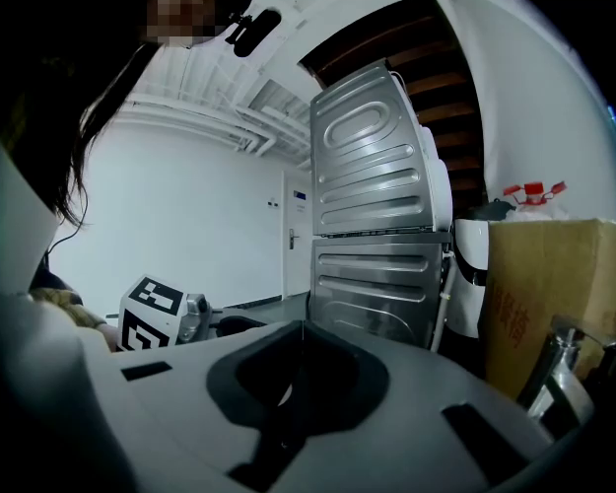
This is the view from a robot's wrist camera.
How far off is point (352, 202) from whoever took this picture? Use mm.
Roughly 520 millimetres
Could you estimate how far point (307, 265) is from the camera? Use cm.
Roughly 250.4 centimetres
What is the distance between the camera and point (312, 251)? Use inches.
Roughly 26.0 inches
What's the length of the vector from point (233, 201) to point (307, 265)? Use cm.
Roughly 150.5 centimetres
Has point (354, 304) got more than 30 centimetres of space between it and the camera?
Yes
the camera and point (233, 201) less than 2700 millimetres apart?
Yes
